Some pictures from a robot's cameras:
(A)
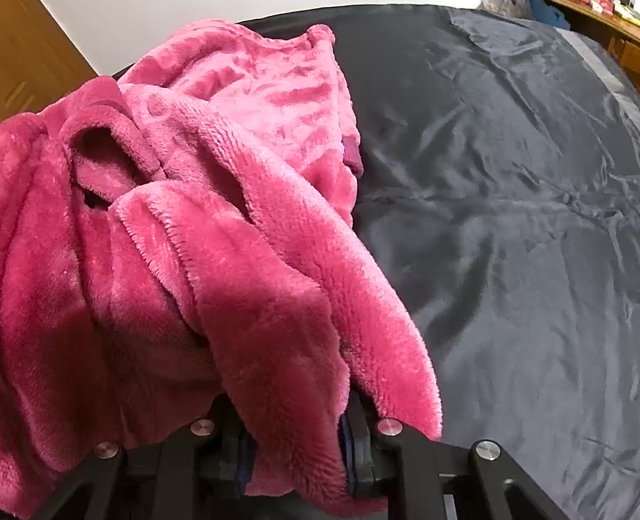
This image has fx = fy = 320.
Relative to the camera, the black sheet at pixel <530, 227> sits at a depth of 207 millimetres.
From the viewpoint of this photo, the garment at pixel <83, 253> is 95 millimetres away.
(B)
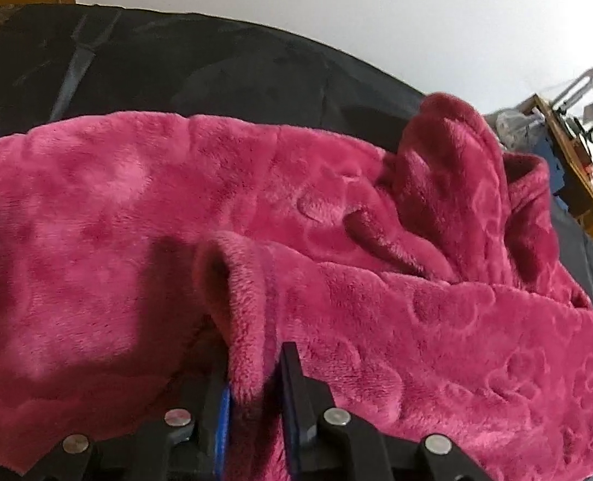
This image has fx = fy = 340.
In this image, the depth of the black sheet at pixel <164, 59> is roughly 216 millimetres.
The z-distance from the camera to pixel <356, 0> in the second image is 1057 millimetres.
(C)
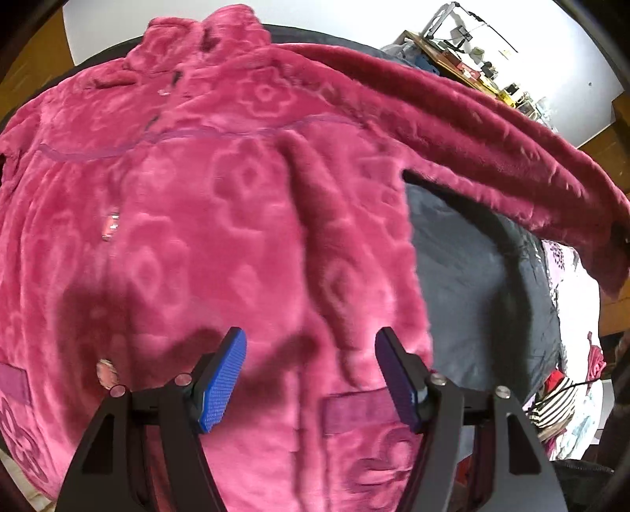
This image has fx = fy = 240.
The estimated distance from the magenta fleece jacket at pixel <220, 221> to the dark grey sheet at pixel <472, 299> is 205 millimetres.
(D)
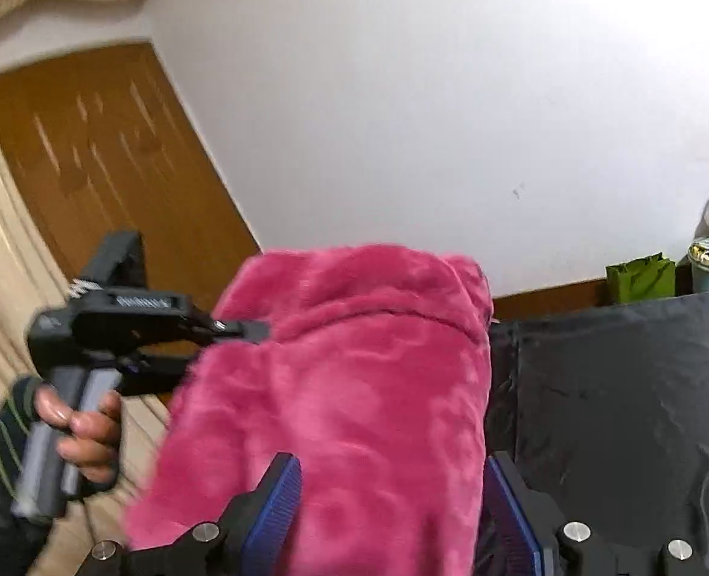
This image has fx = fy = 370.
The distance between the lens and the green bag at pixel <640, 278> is 1118 millimetres.
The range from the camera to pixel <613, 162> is 1099 millimetres.
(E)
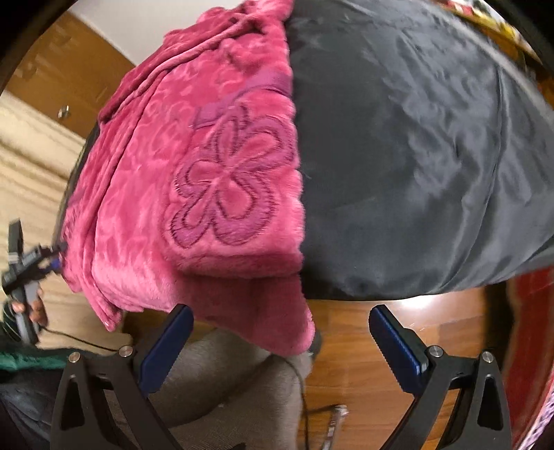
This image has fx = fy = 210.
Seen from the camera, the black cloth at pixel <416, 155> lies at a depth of 112 millimetres.
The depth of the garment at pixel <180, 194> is 137 millimetres.
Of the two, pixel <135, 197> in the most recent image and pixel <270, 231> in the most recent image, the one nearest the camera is pixel <270, 231> in the most recent image.
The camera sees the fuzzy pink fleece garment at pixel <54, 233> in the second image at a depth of 124 millimetres.
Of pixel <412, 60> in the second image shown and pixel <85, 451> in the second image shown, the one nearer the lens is pixel <85, 451> in the second image shown.
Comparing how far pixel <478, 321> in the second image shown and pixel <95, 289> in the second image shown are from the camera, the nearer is pixel <95, 289> in the second image shown.
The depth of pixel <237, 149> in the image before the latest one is 1467 millimetres.
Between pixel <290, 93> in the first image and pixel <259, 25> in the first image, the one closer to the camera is pixel <290, 93> in the first image.
